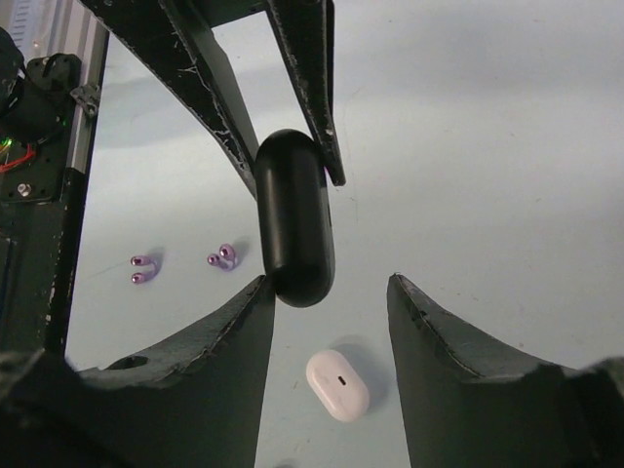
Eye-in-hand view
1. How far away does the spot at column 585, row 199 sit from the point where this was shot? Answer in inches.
15.9 inches
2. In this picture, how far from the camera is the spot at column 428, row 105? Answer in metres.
0.459 metres
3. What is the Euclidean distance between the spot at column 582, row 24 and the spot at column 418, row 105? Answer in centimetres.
21.2 centimetres
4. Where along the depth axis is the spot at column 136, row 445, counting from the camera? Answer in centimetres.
5.3 centimetres
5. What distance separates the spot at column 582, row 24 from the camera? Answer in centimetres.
46.0 centimetres
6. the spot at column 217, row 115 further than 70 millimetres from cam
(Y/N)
Y
